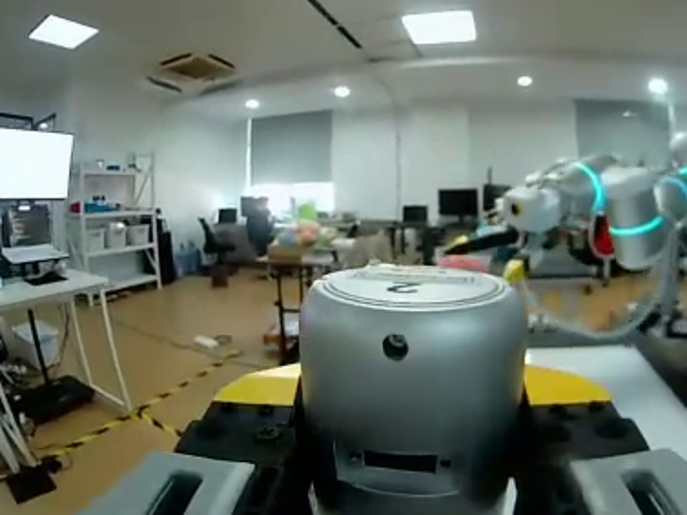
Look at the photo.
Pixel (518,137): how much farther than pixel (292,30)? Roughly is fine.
I'd say 134 centimeters.
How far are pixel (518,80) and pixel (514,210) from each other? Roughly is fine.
Best guess: 426 centimeters.
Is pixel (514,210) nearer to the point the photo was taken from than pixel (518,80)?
yep
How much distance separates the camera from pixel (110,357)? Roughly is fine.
Looks like 243 centimeters.
